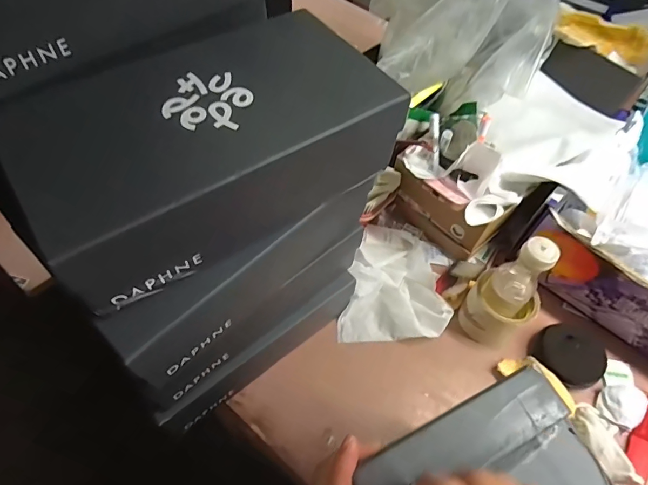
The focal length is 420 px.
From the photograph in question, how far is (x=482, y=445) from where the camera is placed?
277mm

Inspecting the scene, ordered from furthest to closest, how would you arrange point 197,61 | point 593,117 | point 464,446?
1. point 593,117
2. point 197,61
3. point 464,446

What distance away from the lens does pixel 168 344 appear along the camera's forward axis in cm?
34.7

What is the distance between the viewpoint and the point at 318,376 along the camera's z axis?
0.602 m

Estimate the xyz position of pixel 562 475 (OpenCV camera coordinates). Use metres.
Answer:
(0.157, 0.154, 0.275)

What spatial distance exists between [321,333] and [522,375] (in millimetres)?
354

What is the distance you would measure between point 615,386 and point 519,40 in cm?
53.6

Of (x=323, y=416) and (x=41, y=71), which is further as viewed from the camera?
(x=323, y=416)

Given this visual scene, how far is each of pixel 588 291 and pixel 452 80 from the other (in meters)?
0.417

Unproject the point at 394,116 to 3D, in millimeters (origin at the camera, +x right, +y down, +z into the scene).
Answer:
(61, -109, 371)

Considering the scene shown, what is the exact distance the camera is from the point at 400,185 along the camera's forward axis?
711 mm

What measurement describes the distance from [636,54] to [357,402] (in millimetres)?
725

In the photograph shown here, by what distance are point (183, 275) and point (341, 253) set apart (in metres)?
0.225

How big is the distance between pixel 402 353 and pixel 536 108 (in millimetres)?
451

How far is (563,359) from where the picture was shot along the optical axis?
1.963 ft

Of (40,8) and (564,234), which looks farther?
(564,234)

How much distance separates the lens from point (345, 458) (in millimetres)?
261

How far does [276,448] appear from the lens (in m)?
0.548

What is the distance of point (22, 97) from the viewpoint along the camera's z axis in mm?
327

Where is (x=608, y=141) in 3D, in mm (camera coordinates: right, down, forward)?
(429, -151, 641)

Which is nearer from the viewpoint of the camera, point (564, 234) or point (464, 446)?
point (464, 446)

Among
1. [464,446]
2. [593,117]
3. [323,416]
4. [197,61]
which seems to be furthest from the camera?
[593,117]

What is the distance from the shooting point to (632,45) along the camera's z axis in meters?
0.707
